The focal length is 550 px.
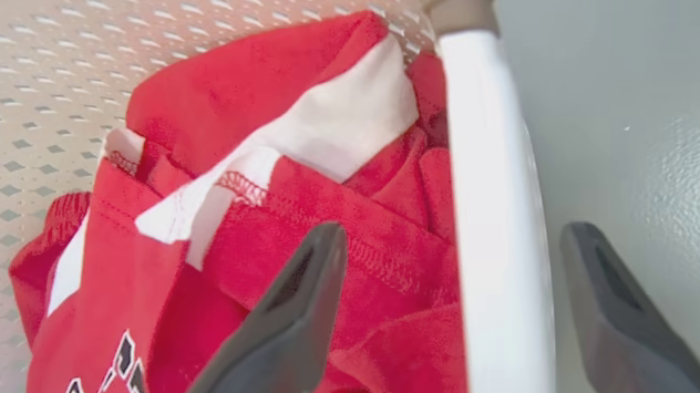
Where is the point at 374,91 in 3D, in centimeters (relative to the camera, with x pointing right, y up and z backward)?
(0.8, 3.1, -16.2)

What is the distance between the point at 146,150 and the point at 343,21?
8.3 centimetres

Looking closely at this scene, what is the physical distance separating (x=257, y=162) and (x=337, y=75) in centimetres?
3.6

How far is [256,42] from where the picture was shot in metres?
0.185

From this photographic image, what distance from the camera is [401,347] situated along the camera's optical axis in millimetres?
127

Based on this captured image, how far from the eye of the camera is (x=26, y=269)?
27.4 cm

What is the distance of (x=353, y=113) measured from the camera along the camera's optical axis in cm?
15.9

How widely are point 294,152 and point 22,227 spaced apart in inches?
7.11

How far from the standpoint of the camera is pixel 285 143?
0.504ft

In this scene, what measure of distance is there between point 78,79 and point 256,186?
13.7 cm

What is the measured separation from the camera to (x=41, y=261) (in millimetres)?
270

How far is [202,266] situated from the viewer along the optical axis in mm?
147

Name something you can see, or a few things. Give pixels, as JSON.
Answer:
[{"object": "handle", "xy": [500, 298]}]

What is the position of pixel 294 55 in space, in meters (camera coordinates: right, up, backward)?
(-0.017, 0.044, -0.177)

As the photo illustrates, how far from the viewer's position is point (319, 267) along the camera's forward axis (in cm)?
9.8
